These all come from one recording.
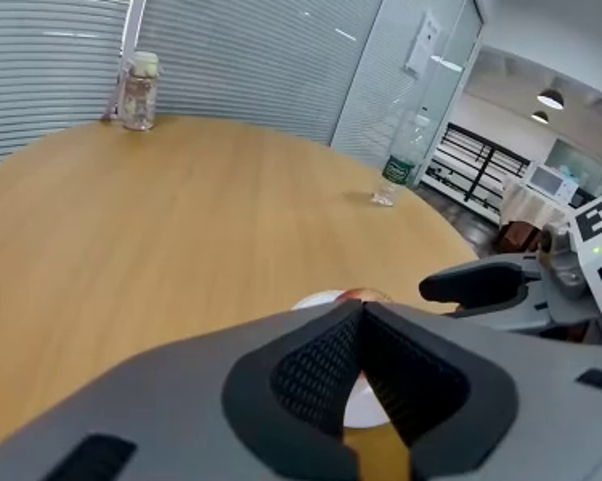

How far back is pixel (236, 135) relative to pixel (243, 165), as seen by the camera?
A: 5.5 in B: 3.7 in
A
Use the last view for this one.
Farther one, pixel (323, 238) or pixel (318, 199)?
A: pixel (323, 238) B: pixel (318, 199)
B
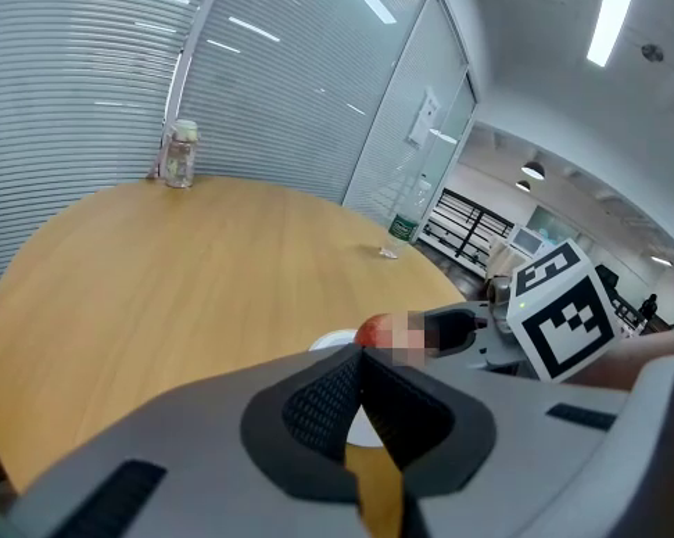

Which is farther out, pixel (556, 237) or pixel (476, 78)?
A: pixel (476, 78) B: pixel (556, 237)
B
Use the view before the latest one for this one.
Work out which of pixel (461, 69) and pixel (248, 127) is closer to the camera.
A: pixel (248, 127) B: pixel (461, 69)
A
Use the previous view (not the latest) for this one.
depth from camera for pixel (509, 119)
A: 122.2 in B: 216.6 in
A
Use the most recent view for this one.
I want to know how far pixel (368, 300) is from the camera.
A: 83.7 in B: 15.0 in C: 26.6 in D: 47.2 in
B
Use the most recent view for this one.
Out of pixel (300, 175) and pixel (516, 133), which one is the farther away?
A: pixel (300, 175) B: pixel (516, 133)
B
